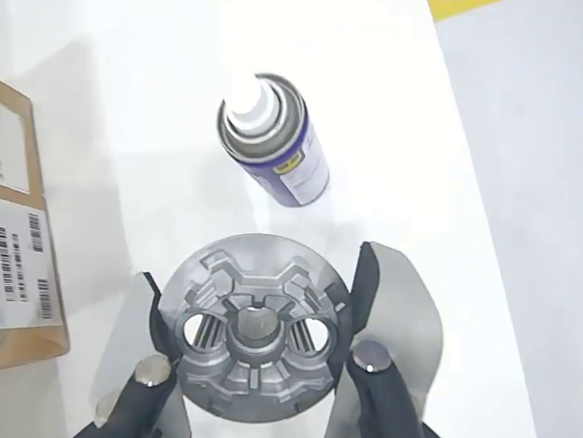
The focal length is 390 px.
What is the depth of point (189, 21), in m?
0.300
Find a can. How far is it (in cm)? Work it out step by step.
Position in the image: (275, 152)
Endpoints: (241, 168), (310, 121)
Span in the image = √((310 - 241)² + (168 - 121)²) = 83 px
Real span ≈ 4.0 cm
Distance from the camera = focal length · real span / span in the image = 390 · 4.0 / 83 = 18.8 cm
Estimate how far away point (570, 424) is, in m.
0.723
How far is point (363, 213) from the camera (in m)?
0.256
